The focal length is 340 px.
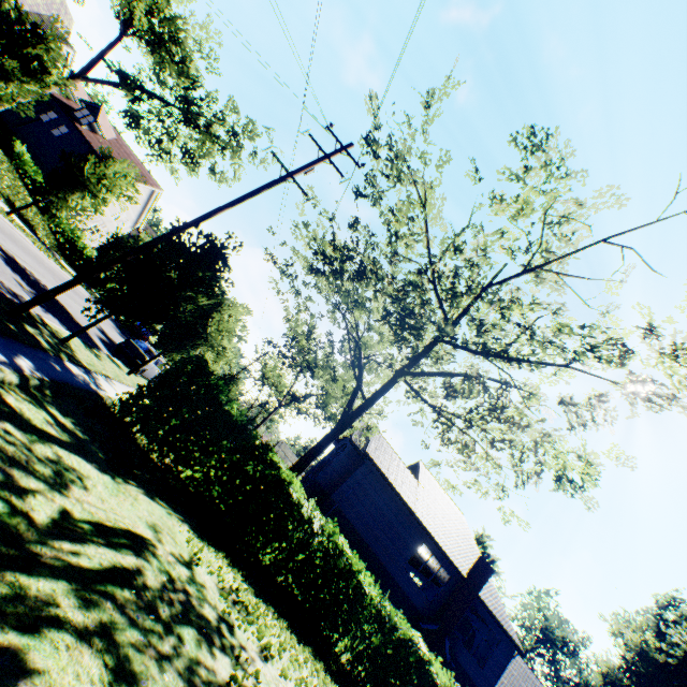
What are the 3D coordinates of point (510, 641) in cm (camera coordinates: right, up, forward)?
(1058, -1889, 2178)

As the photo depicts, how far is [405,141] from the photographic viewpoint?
1023cm

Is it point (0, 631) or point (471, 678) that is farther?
point (471, 678)

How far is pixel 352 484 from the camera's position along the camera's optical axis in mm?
21469

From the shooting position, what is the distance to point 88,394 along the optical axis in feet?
33.0

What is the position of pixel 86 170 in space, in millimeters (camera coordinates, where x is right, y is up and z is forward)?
(-13858, 9345, 18516)

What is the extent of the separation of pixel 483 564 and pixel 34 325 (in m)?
26.0

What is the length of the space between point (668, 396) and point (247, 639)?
39.3ft

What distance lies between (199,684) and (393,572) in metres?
19.9

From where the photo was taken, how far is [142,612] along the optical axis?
4.38 m

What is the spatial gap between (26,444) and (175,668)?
4.17m

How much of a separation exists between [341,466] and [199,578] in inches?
633

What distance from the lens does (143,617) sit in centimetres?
432

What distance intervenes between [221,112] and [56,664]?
97.7 ft

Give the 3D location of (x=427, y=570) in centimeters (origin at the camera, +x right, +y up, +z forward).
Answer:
(721, -1942, 2938)

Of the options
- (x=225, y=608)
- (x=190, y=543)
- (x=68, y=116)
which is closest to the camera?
(x=225, y=608)

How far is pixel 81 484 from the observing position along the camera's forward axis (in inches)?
243

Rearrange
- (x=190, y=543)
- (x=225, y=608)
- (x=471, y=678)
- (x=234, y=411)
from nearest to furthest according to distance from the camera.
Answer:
1. (x=225, y=608)
2. (x=190, y=543)
3. (x=234, y=411)
4. (x=471, y=678)

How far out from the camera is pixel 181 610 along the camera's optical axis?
17.2 ft

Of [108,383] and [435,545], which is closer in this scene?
[108,383]

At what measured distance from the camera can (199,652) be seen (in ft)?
15.7

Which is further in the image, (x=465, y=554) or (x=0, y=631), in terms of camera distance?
(x=465, y=554)

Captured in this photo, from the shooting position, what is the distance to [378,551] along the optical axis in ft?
68.7
